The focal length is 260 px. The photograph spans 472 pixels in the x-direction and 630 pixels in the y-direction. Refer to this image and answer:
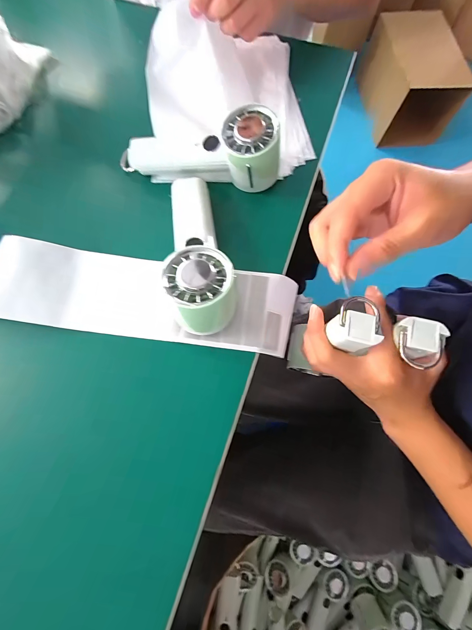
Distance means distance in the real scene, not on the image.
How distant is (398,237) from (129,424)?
1.480 ft

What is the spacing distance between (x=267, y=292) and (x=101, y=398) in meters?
0.363

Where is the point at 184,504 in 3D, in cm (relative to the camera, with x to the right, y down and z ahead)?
(-7.8, 29.0, 40.1)

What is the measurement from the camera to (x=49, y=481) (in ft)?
1.127

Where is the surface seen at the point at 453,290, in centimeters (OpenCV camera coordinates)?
(31.0, -3.5, 37.4)

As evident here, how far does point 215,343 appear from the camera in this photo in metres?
0.270

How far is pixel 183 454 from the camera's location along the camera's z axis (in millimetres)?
414

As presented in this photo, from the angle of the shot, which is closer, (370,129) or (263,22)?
(263,22)

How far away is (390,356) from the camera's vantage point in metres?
0.243

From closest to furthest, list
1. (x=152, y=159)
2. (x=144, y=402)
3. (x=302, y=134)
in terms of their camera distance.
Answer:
(x=152, y=159) < (x=302, y=134) < (x=144, y=402)

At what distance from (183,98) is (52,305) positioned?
0.295 meters

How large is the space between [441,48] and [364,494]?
68.00 inches

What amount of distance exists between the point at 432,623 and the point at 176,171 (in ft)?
3.472

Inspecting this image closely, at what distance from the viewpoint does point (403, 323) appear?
9.13 inches

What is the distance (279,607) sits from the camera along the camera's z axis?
23.33 inches

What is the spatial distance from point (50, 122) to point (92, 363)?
0.385 meters

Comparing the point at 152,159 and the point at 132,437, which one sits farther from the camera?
the point at 132,437

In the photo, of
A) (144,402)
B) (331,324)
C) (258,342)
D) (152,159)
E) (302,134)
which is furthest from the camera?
(144,402)

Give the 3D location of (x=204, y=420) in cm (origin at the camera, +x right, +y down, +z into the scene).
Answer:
(-5.6, 18.7, 46.5)

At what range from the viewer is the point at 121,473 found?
380 mm

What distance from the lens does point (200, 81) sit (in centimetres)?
33.4

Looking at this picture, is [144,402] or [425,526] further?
[144,402]

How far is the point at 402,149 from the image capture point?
1.299 m
